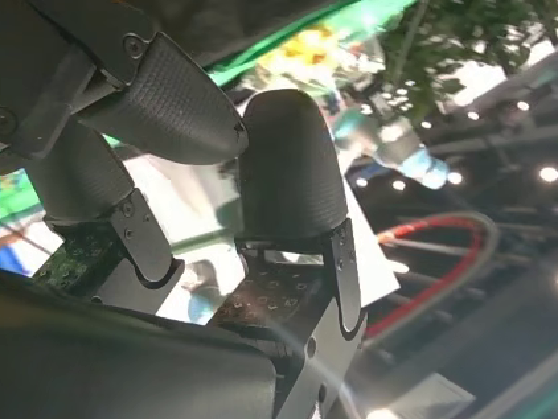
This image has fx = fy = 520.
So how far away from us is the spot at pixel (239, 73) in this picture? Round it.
1.1m.
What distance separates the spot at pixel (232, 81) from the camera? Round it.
1.1m.
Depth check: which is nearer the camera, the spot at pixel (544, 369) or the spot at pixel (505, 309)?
The spot at pixel (544, 369).
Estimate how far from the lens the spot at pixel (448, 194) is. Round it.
5.7m.
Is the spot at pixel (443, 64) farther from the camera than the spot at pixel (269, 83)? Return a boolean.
True
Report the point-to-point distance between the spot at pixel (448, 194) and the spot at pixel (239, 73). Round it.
5.0m.
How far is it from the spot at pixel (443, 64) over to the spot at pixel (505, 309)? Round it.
2.0m.
